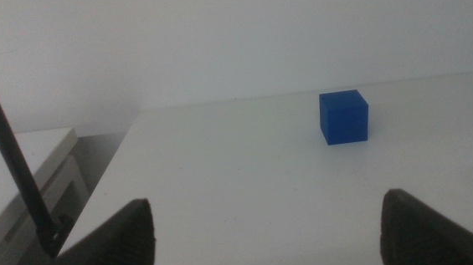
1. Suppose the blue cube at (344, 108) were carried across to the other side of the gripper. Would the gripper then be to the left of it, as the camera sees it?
No.
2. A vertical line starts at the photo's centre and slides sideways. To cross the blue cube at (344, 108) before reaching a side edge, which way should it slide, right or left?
Right.
